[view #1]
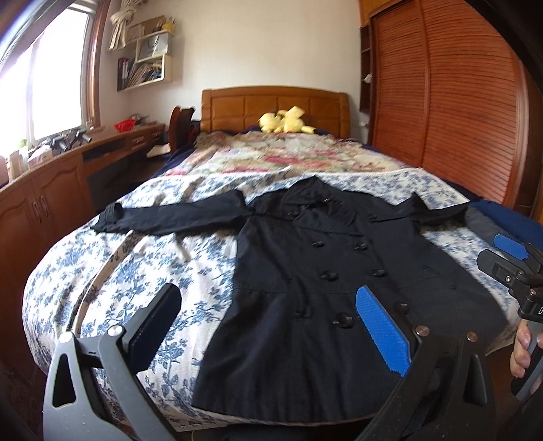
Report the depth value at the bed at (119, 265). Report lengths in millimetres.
335

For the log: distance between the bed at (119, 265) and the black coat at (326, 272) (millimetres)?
395

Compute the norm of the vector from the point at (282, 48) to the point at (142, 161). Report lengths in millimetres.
1694

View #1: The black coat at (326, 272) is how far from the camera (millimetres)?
329

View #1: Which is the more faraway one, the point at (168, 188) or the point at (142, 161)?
point at (142, 161)

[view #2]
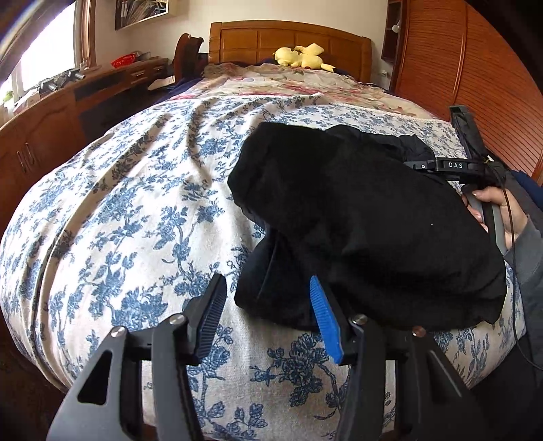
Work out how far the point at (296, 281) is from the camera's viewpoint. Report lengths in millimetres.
128

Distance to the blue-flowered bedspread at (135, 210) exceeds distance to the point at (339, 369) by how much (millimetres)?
105

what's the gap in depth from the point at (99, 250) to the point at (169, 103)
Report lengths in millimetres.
447

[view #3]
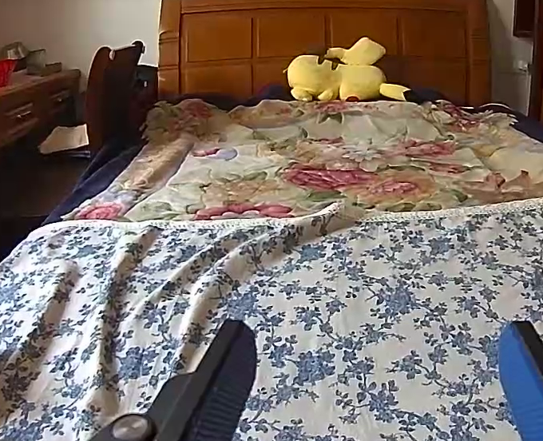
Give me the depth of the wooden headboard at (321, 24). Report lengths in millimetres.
1950

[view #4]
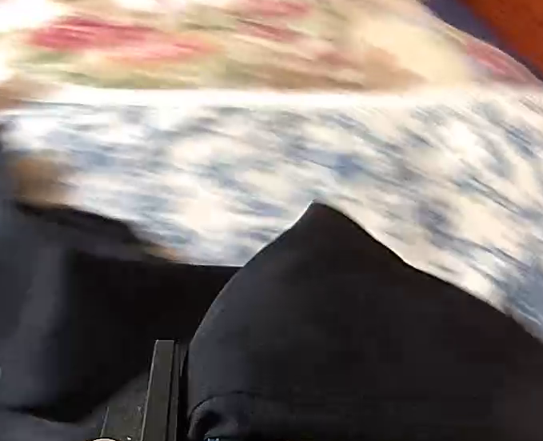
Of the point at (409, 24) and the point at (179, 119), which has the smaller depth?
point at (179, 119)

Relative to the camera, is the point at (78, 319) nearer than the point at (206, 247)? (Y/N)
Y

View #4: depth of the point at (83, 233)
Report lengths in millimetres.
314

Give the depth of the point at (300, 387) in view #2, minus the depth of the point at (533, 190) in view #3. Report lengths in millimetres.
-923

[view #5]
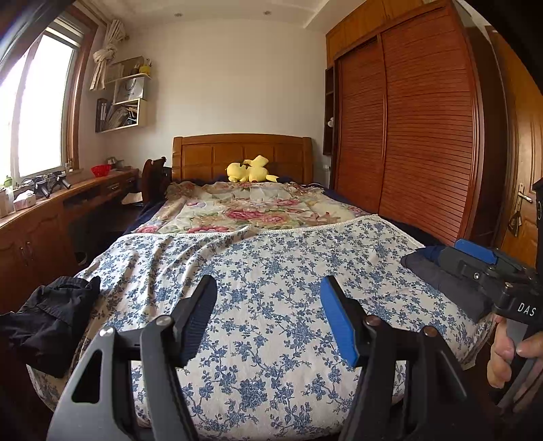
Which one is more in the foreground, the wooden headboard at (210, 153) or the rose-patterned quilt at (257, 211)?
rose-patterned quilt

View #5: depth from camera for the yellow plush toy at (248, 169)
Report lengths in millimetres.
1874

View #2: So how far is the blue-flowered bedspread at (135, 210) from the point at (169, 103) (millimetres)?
624

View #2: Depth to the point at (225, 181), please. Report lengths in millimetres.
258

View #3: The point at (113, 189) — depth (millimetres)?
1196

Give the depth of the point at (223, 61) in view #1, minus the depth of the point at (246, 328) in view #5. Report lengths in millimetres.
1091

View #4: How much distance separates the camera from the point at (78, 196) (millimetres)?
388

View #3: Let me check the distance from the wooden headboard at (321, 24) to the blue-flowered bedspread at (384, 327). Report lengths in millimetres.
1641

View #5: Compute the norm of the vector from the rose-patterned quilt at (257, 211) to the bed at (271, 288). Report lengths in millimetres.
786

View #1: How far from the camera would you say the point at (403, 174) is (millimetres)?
814

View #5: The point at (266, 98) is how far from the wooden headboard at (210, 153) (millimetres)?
831

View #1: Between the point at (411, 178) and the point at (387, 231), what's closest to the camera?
point at (387, 231)

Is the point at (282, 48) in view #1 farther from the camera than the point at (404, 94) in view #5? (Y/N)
Y

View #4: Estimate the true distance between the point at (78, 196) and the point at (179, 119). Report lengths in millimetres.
155

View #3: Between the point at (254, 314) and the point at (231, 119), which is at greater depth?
point at (231, 119)

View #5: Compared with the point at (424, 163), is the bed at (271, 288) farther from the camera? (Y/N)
N

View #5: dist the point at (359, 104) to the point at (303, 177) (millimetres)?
985

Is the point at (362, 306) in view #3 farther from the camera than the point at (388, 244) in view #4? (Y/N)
Y

